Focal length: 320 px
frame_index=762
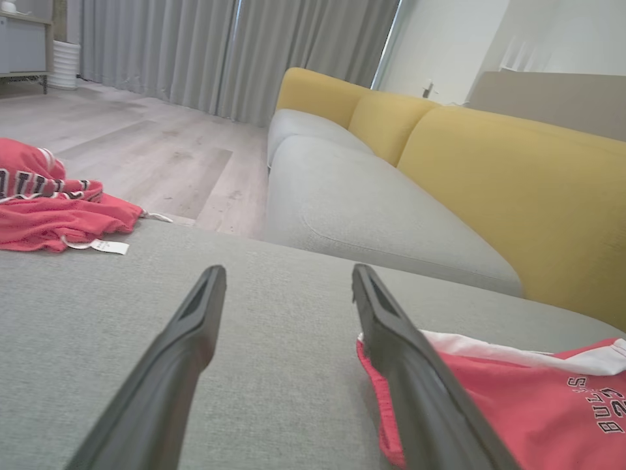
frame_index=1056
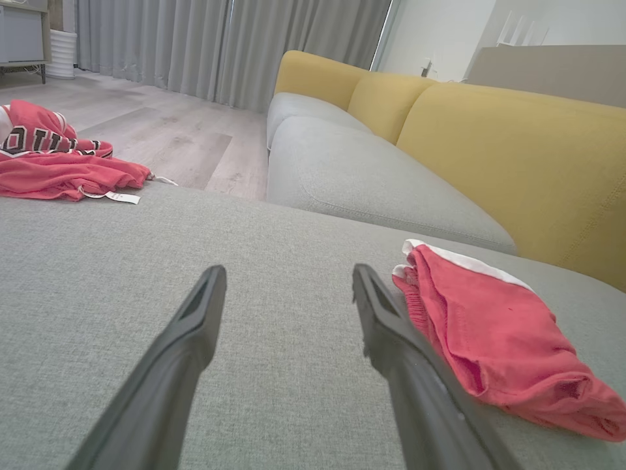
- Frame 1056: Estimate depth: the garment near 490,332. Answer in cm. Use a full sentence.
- From where the picture was taken, the garment near 490,332 is about 25.3 cm away.
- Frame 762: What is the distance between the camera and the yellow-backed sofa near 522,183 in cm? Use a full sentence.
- The yellow-backed sofa near 522,183 is at a depth of 89.3 cm.
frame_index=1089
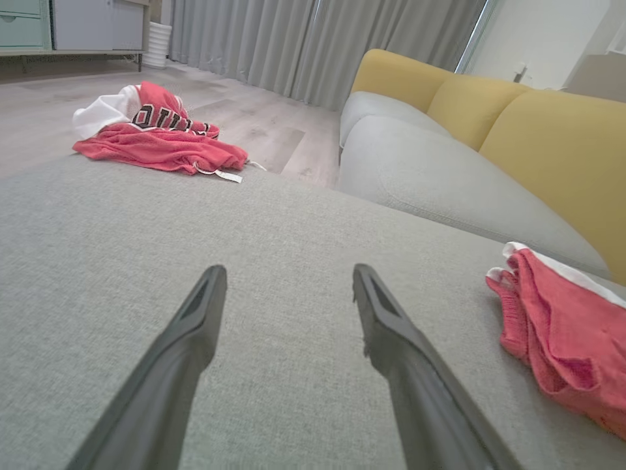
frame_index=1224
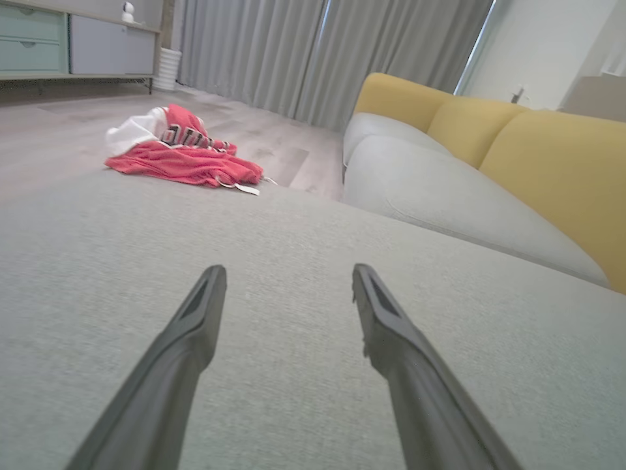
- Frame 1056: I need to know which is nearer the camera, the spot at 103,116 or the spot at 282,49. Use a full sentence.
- Out of the spot at 103,116 and the spot at 282,49, closest to the camera is the spot at 103,116.
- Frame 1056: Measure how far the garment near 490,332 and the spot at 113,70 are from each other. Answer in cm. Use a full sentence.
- The real-world distance between the garment near 490,332 and the spot at 113,70 is approximately 413.9 cm.
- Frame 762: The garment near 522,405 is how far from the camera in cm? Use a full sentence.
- Looking through the camera, the garment near 522,405 is about 26.2 cm away.
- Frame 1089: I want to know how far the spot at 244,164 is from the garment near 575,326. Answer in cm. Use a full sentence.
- Measured point to point, the spot at 244,164 and the garment near 575,326 are 42.8 cm apart.
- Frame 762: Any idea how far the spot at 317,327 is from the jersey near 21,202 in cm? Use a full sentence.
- Taking depth into account, the spot at 317,327 and the jersey near 21,202 are 32.0 cm apart.
